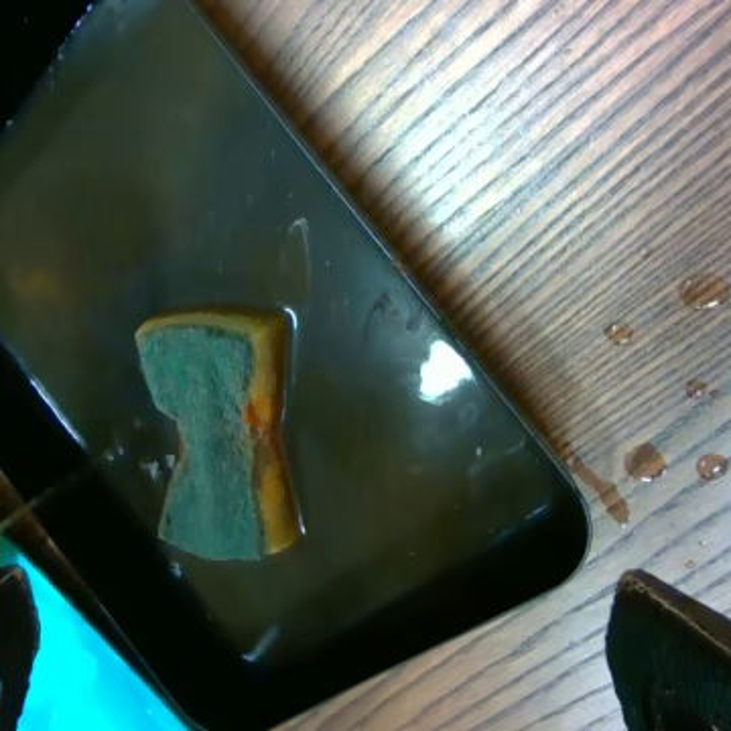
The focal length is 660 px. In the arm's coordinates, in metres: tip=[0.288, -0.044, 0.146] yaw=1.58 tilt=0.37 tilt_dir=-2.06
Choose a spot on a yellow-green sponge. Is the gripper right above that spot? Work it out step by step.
Yellow-green sponge: pixel (220, 431)
Going straight down, the gripper lands at: (459, 359)
Gap right in the image ≈ -0.082 m
Gap up in the image ≈ -0.028 m
Image right, in the arm's axes = (cos(yaw), sin(yaw)) = (cos(1.58), sin(1.58)) = (-0.009, 1.000)
Image up, in the arm's axes = (-sin(yaw), cos(yaw)) = (-1.000, -0.009)
Move = gap right × image right + gap up × image up = -0.082 × (-0.009, 1.000) + (-0.028) × (-1.000, -0.009) = (0.029, -0.082) m
Target = tip + move = (0.288, -0.044) + (0.029, -0.082) = (0.317, -0.126) m
Distance to move = √(0.029² + (-0.082)²) = 0.087 m
Lined up (within 0.02 m)? 0.087 ≥ 0.02, so no
